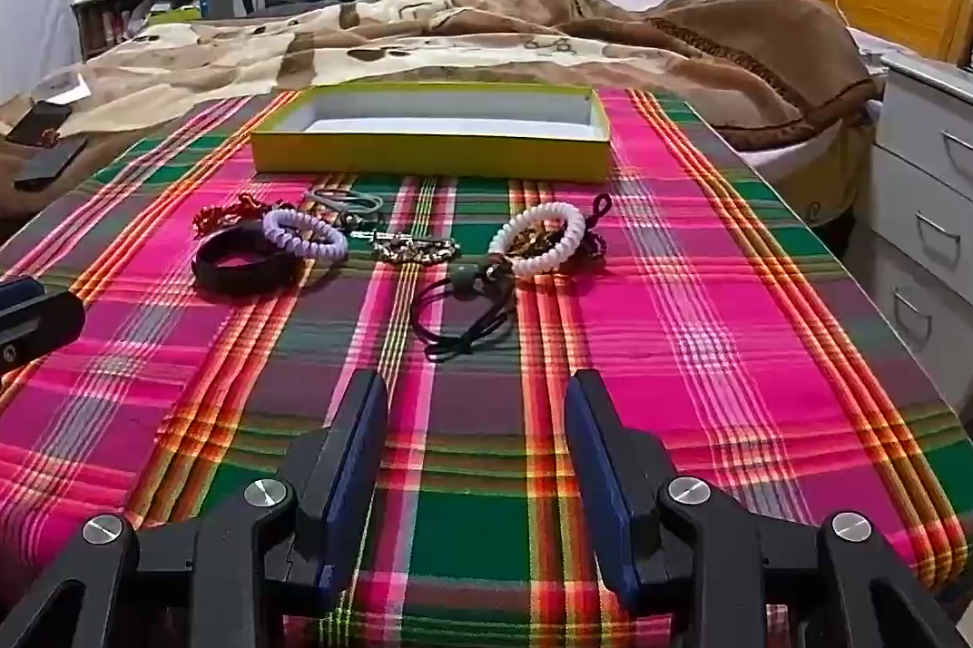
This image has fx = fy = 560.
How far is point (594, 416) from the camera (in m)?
0.098
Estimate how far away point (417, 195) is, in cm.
38.3
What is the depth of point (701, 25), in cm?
104.1
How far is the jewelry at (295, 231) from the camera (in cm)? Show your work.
Actual size ≈ 5.1 cm
Opposite edges: (262, 218), (347, 252)
Size in the image = √((347 - 262)² + (252 - 218)²) = 92 px
Depth = focal length × actual size / size in the image = 560 × 5.1 / 92 = 31.0 cm
